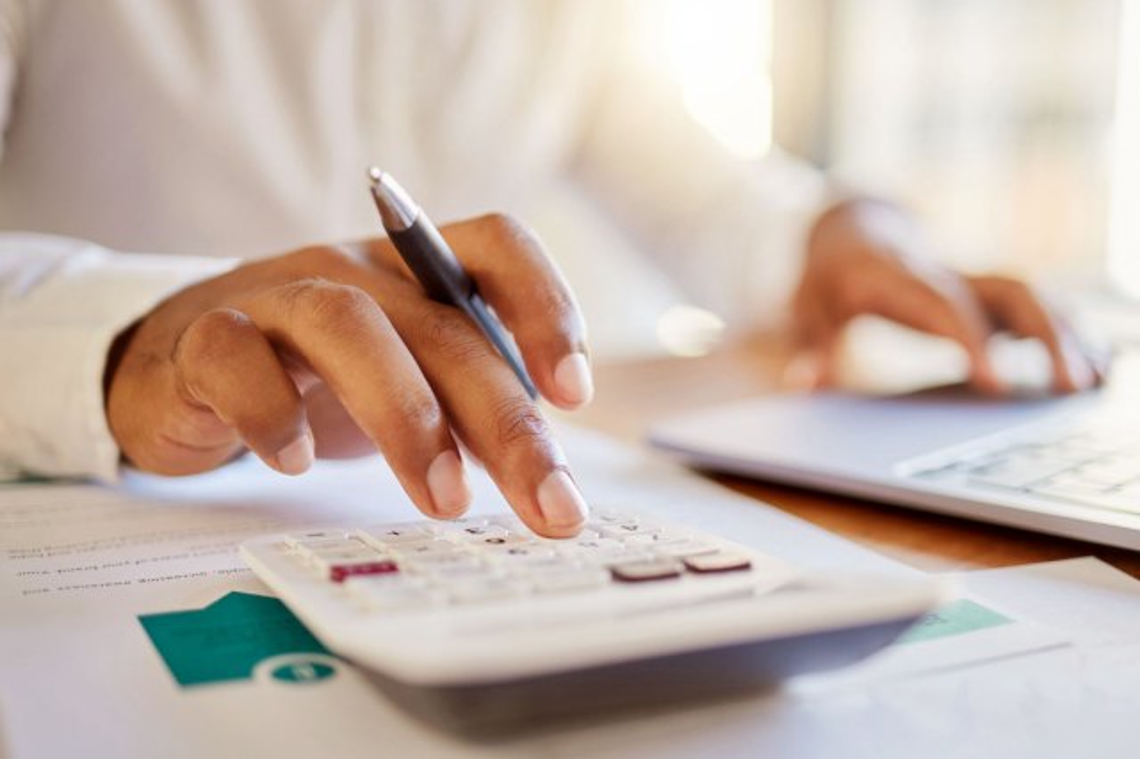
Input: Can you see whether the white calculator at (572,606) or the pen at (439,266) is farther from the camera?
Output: It would be the pen.
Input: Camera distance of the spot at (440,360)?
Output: The depth is 53 cm.
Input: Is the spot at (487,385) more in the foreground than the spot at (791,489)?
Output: Yes.
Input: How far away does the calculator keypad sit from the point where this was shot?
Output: About 45 cm.
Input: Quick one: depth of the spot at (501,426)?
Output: Its depth is about 50 cm.
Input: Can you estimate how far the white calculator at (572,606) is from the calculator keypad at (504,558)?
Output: Best guess: 4 cm.
